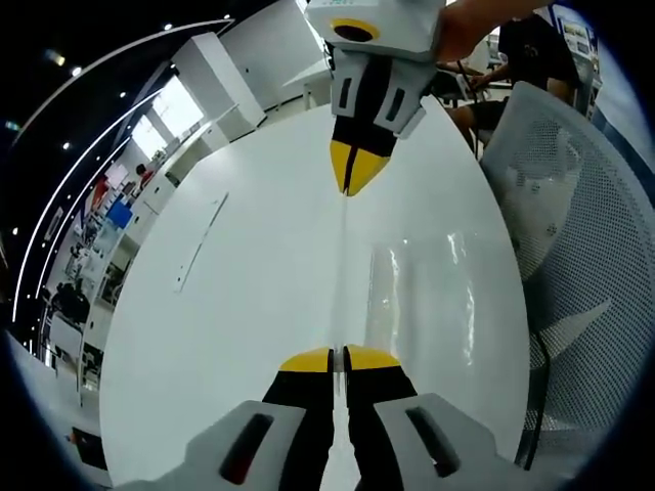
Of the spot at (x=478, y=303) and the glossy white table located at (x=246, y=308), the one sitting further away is the glossy white table located at (x=246, y=308).
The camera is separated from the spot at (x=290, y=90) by 3577 mm.
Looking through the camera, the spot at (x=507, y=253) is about 192 mm away.
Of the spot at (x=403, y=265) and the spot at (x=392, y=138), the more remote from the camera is the spot at (x=403, y=265).
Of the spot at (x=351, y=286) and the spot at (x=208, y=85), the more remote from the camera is the spot at (x=208, y=85).
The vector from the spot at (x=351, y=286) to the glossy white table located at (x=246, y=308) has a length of 159 mm.
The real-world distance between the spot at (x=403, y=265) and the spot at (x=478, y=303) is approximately 98 mm.
